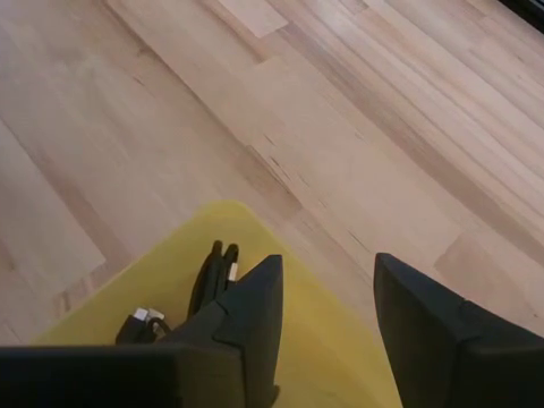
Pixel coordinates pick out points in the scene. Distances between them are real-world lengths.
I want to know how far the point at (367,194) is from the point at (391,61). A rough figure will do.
About 16 cm apart.

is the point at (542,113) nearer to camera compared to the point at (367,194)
No

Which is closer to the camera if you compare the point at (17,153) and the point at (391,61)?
The nearer one is the point at (17,153).

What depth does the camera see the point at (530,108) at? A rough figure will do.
37 cm.

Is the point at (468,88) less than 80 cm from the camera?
Yes

